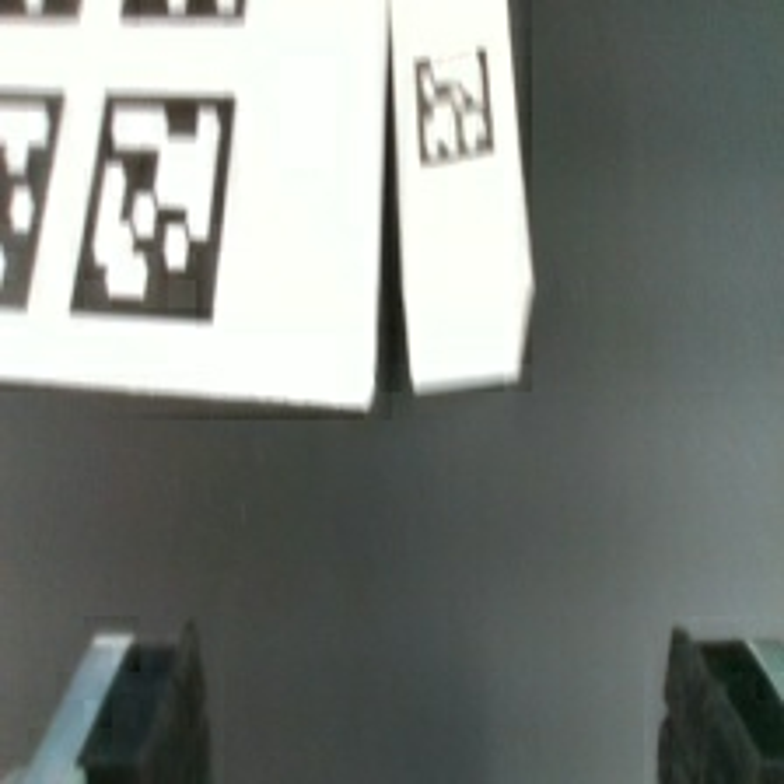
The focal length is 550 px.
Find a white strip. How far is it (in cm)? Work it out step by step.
Location: (463, 218)
Endpoints: (399, 196), (521, 190)
Apparent size = sqrt((521 - 399)^2 + (196 - 190)^2) = 122 px
Real size ≈ 3.0 cm
Depth = focal length * real size / apparent size = 550 * 3.0 / 122 = 13.5 cm
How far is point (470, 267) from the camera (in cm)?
13.3
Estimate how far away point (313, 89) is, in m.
0.185
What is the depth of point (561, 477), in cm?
15.3
